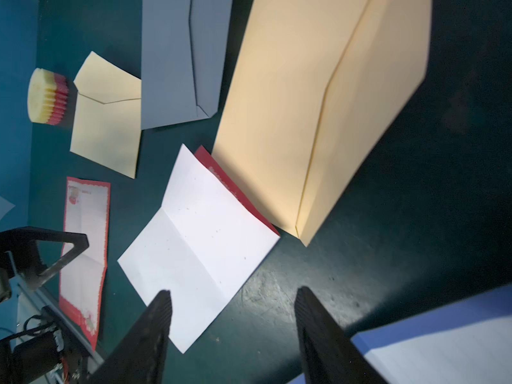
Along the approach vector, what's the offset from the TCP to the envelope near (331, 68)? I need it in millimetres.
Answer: 121mm
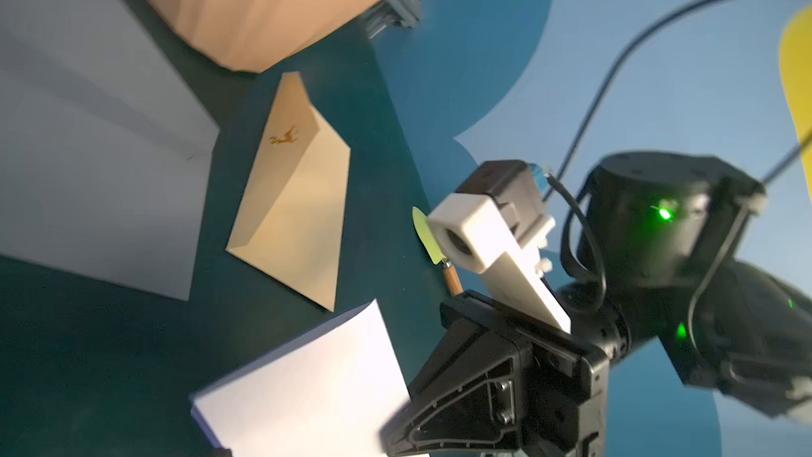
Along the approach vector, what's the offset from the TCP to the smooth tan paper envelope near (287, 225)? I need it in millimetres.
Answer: 214mm
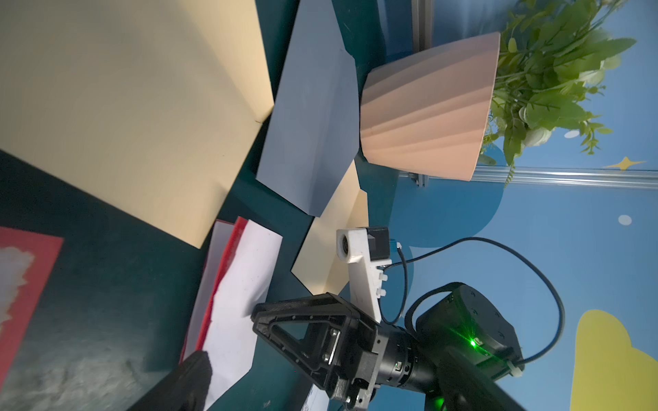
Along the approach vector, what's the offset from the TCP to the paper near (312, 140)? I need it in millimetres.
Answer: 206mm
